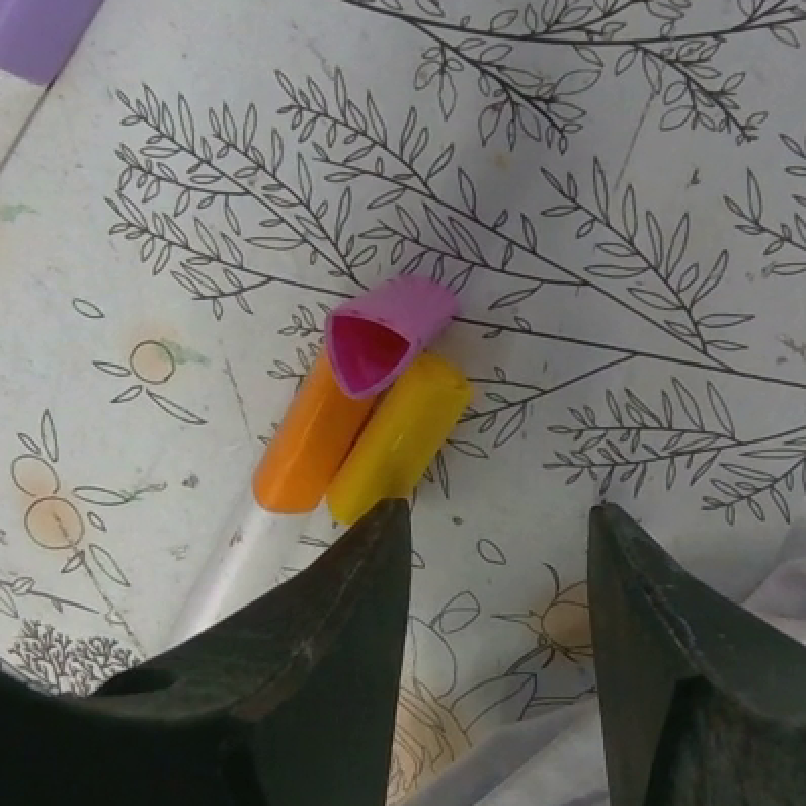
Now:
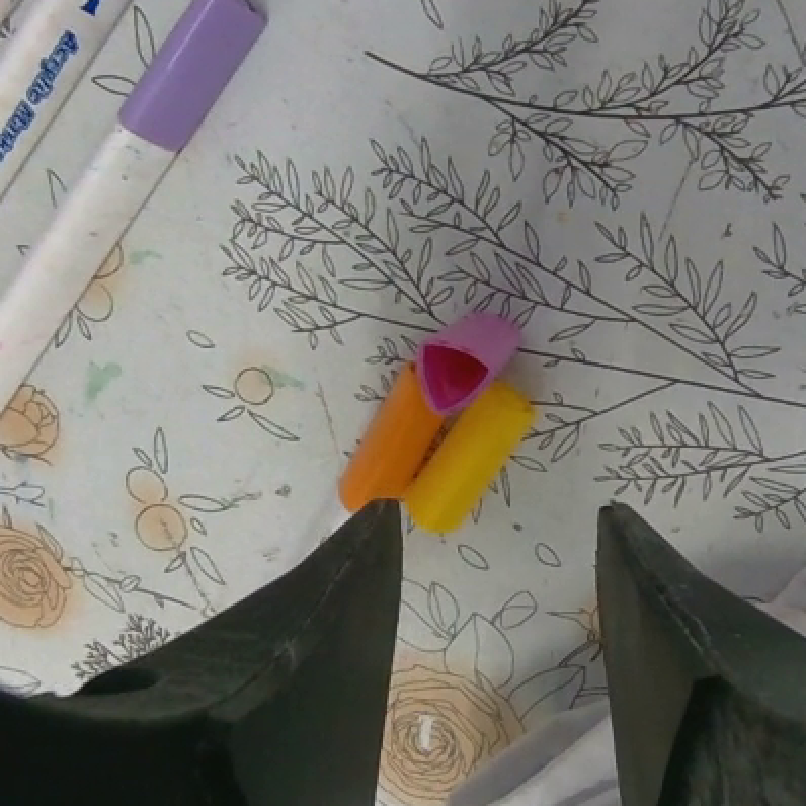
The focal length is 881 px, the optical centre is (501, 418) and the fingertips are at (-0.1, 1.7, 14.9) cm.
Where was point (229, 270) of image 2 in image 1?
[117, 227]
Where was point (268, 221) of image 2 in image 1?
[159, 169]
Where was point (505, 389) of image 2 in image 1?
[437, 365]
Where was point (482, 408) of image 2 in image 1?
[411, 386]
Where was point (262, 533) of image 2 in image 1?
[168, 529]
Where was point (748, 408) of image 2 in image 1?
[718, 384]
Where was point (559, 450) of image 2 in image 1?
[503, 433]
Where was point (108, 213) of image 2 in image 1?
out of view
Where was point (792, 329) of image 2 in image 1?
[769, 293]
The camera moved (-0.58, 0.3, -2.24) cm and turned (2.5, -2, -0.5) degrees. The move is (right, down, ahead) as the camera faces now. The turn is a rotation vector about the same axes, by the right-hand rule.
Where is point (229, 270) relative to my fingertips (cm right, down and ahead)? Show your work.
Same point in image 1: (117, 227)
Lens distortion: small
Corrected for the turn = (117, 227) rotated by (-2.5, 2, 0.5) degrees = (158, 266)
Parallax in x = 158 − 229 = -71 px
Pixels from centre = 158 − 501 = -343 px
Depth = (focal length × move right − pixels from centre × move ahead) ÷ parallax = (881 × (-0.58) − (-343) × (-2.24)) ÷ (-71) = (-510.98 − 768.32) ÷ (-71) = -1279.3 ÷ (-71) = 18.0 cm
Right of the camera = (x − centre x) × depth ÷ focal length = (229 − 501) × 18.0 ÷ 881 = -5.6 cm
Down from the camera = (y − centre y) × depth ÷ focal length = (270 − 418) × 18.0 ÷ 881 = -3.0 cm
From the fingertips = (right, down, depth) − fingertips = (-5.6, -3.0, 18.0) − (-0.1, 1.7, 14.9) = (-5.5, -4.7, 3.1) cm
If I closed now, would that point be between the fingertips? no
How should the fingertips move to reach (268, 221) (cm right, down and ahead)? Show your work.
Same point in image 1: (159, 169)
Lens distortion: small
Corrected for the turn = (159, 169) rotated by (-2.5, 2, 0.5) degrees = (199, 210)
Parallax in x = 199 − 268 = -69 px
Pixels from centre = 199 − 501 = -302 px
Depth = (focal length × move right − pixels from centre × move ahead) ÷ parallax = (881 × (-0.58) − (-302) × (-2.24)) ÷ (-69) = (-510.98 − 676.48) ÷ (-69) = -1187.46 ÷ (-69) = 17.2 cm
Right of the camera = (x − centre x) × depth ÷ focal length = (268 − 501) × 17.2 ÷ 881 = -4.5 cm
Down from the camera = (y − centre y) × depth ÷ focal length = (221 − 418) × 17.2 ÷ 881 = -3.8 cm
From the fingertips = (right, down, depth) − fingertips = (-4.5, -3.8, 17.2) − (-0.1, 1.7, 14.9) = (-4.4, -5.5, 2.3) cm
If I closed now, would that point be between the fingertips? no
